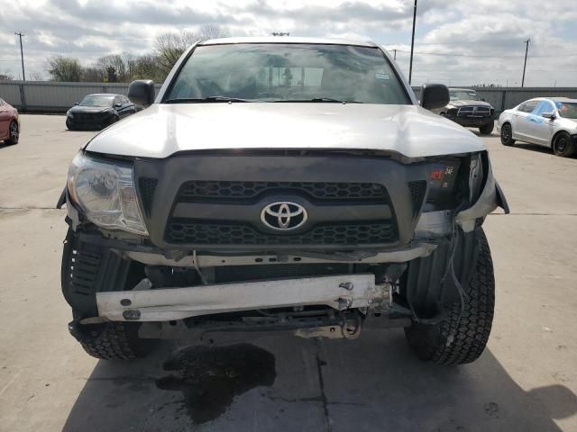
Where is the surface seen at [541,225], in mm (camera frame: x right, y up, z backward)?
(3053, -114, -5828)

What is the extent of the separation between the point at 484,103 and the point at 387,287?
670 inches

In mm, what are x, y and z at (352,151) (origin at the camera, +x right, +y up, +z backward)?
(256, 259, -1941)

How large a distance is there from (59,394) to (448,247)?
7.13 feet

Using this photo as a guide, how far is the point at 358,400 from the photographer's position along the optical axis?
2.58 m

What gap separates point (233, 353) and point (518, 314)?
2099 mm

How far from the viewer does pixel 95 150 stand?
6.80 feet

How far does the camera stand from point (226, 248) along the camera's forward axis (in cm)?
194

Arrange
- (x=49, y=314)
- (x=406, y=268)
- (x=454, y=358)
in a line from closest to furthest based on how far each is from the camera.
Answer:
(x=406, y=268) → (x=454, y=358) → (x=49, y=314)

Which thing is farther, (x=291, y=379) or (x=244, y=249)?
(x=291, y=379)

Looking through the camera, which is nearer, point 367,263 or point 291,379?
point 367,263

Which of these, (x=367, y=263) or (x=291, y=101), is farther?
(x=291, y=101)

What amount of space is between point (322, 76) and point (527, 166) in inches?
349

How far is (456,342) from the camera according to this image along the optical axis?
259 centimetres

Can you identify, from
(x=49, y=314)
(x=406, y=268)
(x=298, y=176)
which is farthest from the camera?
(x=49, y=314)

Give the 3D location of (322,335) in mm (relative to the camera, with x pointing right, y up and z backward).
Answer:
(159, -561, -2266)

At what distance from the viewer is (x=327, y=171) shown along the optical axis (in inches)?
74.2

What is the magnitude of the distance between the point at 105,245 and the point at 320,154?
3.24ft

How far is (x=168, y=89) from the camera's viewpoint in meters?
3.22

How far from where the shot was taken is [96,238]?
208cm

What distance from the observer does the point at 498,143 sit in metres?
15.2

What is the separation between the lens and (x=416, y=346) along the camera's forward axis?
9.69 ft

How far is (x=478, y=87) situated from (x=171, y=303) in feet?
119
